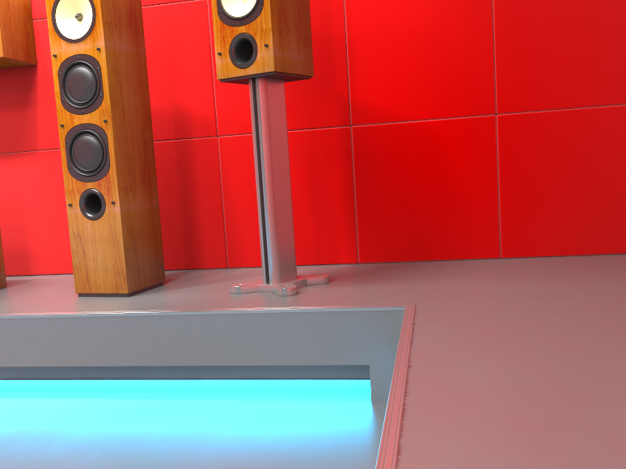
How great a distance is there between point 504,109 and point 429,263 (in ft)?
1.92

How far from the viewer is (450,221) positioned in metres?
2.57

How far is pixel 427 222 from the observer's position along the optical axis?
2585mm

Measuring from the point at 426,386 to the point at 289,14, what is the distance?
130 cm

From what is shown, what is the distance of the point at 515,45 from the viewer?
2.48m

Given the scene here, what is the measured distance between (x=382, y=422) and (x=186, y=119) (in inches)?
57.4

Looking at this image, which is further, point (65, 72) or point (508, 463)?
point (65, 72)

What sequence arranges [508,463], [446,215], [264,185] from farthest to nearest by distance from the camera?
[446,215] → [264,185] → [508,463]

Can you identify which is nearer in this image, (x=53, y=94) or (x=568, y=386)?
(x=568, y=386)

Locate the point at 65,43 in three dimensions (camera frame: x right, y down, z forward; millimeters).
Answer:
(-762, -590, 2188)

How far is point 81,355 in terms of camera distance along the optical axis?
2.00 metres

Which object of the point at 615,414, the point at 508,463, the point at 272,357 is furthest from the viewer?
the point at 272,357

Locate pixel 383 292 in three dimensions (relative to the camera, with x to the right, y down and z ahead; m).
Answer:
(0.20, 0.17, 2.06)

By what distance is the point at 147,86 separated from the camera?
236cm

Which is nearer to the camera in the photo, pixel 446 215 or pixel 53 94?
pixel 446 215

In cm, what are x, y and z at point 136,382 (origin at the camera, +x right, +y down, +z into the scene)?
(-54, 45, 216)

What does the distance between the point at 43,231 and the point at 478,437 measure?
229 centimetres

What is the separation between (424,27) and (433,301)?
42.8 inches

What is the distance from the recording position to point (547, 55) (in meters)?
2.46

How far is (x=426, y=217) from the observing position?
258 cm

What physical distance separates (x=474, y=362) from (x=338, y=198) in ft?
4.51

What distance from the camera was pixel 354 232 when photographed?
2.63 metres

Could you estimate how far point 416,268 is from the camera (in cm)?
245
